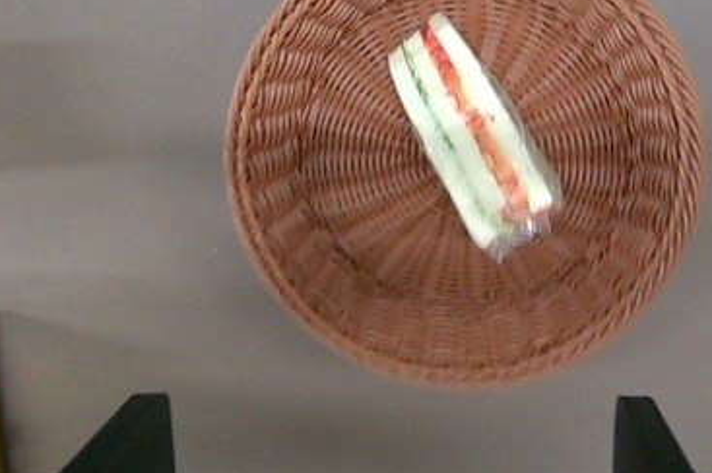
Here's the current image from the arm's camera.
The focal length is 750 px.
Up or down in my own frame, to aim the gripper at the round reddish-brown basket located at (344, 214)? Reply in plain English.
To aim directly at the round reddish-brown basket located at (344, 214), the end effector must shift, in its own frame, down.

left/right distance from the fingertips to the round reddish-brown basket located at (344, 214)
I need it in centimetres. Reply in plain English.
The arm's lateral step to align the jaws with the round reddish-brown basket located at (344, 214) is 6.2 centimetres left.

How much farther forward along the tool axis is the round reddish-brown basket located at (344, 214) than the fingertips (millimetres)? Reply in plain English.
In the pointing direction, the distance still to close between the jaws and the round reddish-brown basket located at (344, 214) is 350 millimetres.

